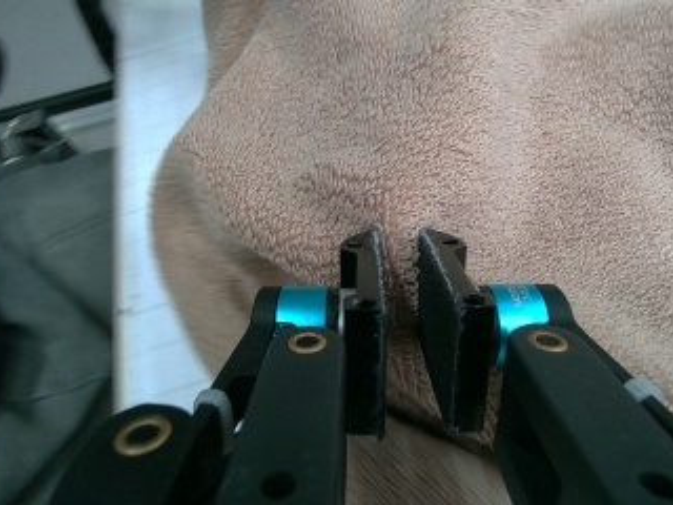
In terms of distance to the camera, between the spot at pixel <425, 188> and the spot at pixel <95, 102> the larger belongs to the spot at pixel <95, 102>.
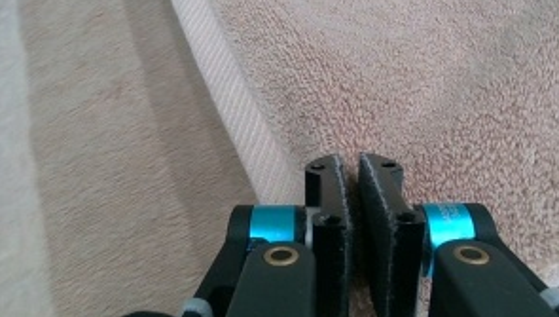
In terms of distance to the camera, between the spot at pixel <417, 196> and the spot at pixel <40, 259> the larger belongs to the spot at pixel <40, 259>.
